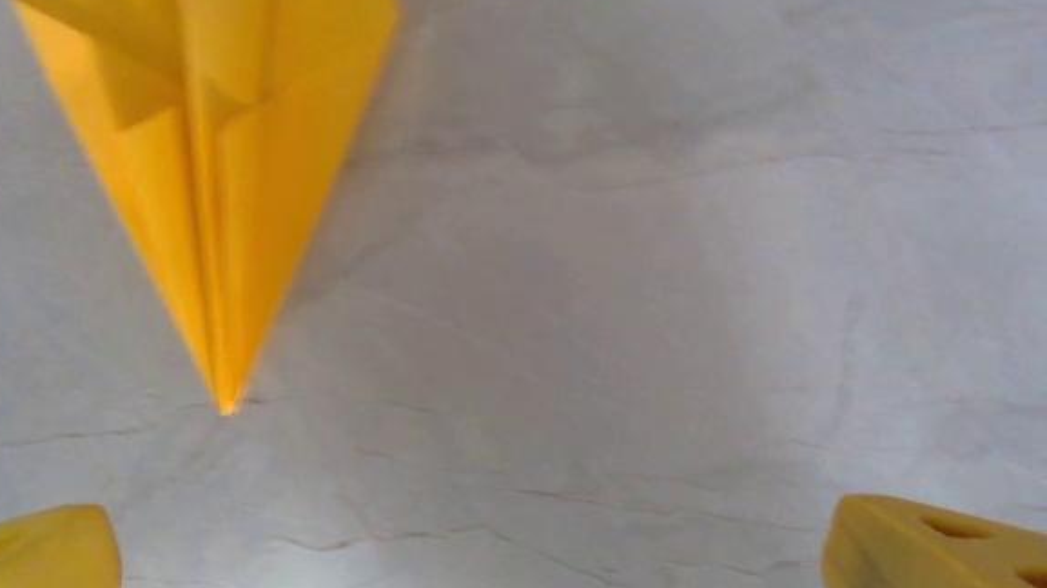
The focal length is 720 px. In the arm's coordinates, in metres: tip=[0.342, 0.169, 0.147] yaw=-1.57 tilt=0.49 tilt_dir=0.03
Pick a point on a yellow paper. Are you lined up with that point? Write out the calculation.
Yellow paper: at (205, 2)
Spot straight below the gripper: (475, 398)
Error right in the picture ≈ -0.077 m
Error up in the picture ≈ 0.119 m
Picture right, in the arm's axes = (cos(yaw), sin(yaw)) = (cos(-1.57), sin(-1.57)) = (0.001, -1.000)
Picture up, in the arm's axes = (-sin(yaw), cos(yaw)) = (1.000, 0.001)
Move = error right × picture right + error up × picture up = -0.077 × (0.001, -1.000) + 0.119 × (1.000, 0.001) = (0.119, 0.077) m
New position = tip + move = (0.342, 0.169) + (0.119, 0.077) = (0.461, 0.246) m
Distance to move = √(0.119² + 0.077²) = 0.142 m
Lined up (within 0.02 m)? 0.142 ≥ 0.02, so no
